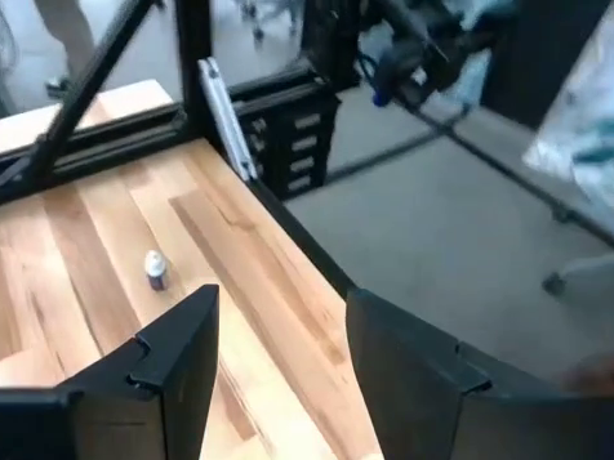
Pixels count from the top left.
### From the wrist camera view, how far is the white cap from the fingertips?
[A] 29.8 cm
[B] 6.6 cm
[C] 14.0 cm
[A] 29.8 cm

